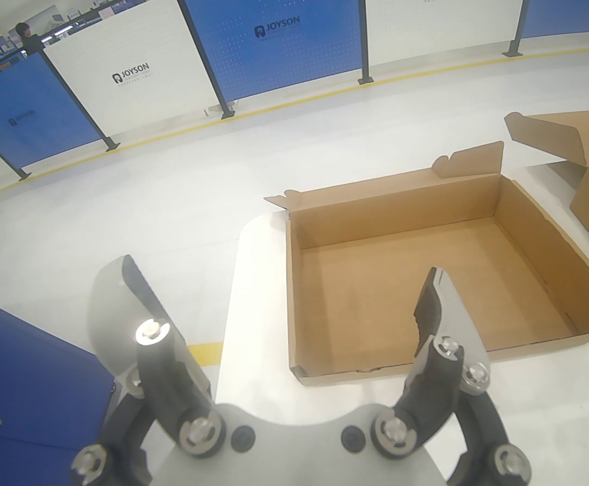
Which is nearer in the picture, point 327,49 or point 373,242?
point 373,242

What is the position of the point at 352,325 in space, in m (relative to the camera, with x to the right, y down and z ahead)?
(0.073, 0.103, 0.320)

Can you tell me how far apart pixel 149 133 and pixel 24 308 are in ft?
7.43

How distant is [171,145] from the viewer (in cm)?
277.7

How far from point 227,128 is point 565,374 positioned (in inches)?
117.66

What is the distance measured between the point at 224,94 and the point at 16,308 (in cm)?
260.5

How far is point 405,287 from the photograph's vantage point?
0.34 metres

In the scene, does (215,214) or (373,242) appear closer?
(373,242)

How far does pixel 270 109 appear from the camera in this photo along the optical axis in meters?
2.82

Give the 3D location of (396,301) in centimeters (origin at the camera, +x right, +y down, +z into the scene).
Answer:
(13.2, 7.6, 32.8)

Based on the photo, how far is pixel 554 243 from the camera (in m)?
0.27

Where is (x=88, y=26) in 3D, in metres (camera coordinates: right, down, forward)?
(-1.877, -1.970, 2.295)

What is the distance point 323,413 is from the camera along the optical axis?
26.5 cm

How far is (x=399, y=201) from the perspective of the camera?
1.243ft

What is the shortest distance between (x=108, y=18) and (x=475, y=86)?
3294 mm

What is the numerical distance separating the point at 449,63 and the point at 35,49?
405.4cm

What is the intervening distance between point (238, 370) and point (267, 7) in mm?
2951

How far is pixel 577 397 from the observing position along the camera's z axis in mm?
217

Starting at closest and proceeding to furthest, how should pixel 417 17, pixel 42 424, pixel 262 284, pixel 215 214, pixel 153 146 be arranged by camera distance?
pixel 262 284, pixel 42 424, pixel 215 214, pixel 417 17, pixel 153 146

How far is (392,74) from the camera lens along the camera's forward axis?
2.76 meters

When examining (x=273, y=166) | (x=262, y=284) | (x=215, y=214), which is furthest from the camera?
(x=273, y=166)

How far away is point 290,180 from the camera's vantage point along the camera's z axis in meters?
1.86

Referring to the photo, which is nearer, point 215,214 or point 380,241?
point 380,241
